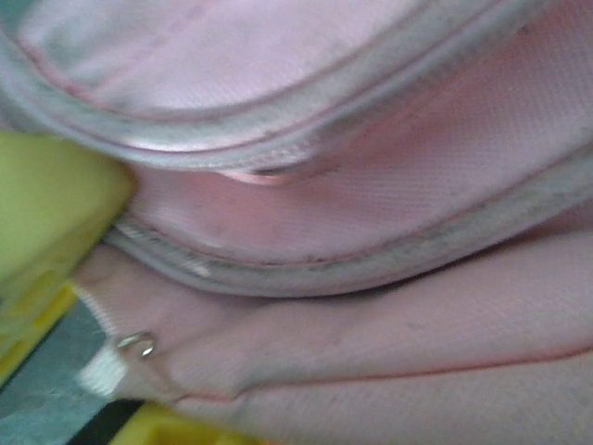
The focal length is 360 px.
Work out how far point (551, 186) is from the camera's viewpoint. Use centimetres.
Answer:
5.6
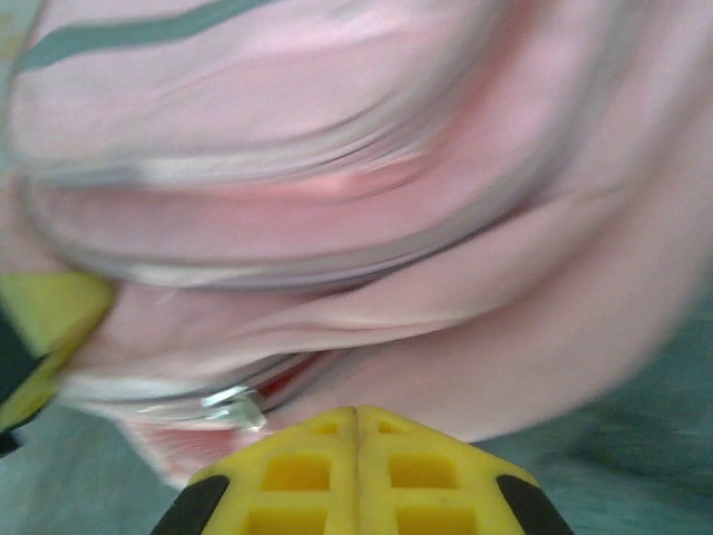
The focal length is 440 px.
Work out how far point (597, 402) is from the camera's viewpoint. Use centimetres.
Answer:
14.2
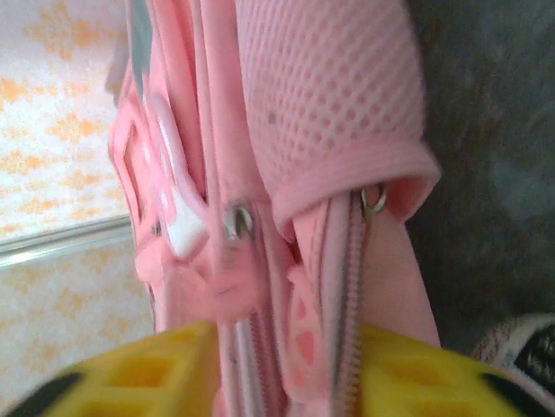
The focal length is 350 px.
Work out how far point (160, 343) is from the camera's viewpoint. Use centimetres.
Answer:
7.6
